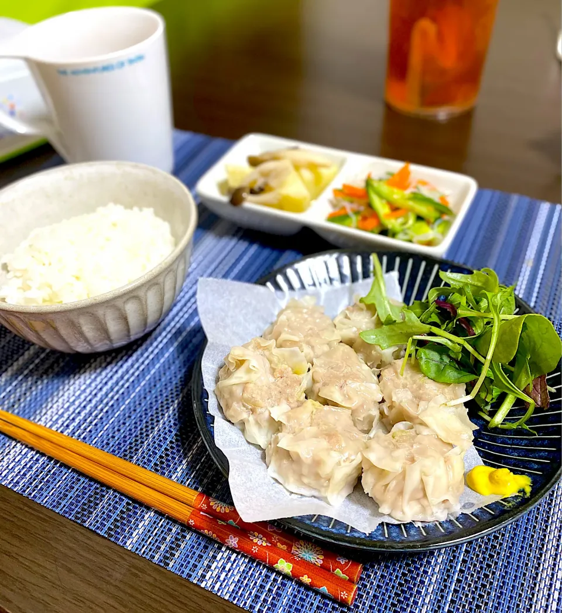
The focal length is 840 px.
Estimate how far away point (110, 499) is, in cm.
45.6
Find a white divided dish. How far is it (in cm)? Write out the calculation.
Position in the image: (323, 205)
Endpoints: (198, 185), (468, 207)
Apparent size = sqrt((468 - 198)^2 + (207 - 185)^2) = 271 px
True size: about 19.6 cm
Depth = focal length * true size / apparent size = 840 * 19.6 / 271 = 60.8 cm
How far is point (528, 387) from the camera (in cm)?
46.7
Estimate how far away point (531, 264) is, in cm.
58.4
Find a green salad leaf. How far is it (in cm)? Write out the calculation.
Position in the image: (381, 297)
Endpoints: (373, 257), (389, 323)
Apparent size = sqrt((389 - 373)^2 + (323 - 257)^2) = 68 px
True size: about 4.0 cm
Depth = focal length * true size / apparent size = 840 * 4.0 / 68 = 49.4 cm
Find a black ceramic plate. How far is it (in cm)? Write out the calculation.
Position in the image: (486, 441)
Endpoints: (284, 269), (510, 520)
Apparent size = sqrt((510 - 284)^2 + (520 - 269)^2) = 338 px
True size: about 18.1 cm
Depth = focal length * true size / apparent size = 840 * 18.1 / 338 = 45.0 cm
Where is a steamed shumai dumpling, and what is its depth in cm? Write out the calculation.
Position in the image: (261, 386)
Endpoints: (244, 434), (274, 343)
Apparent size = sqrt((274 - 244)^2 + (434 - 343)^2) = 96 px
True size: about 5.3 cm
Depth = focal length * true size / apparent size = 840 * 5.3 / 96 = 46.4 cm
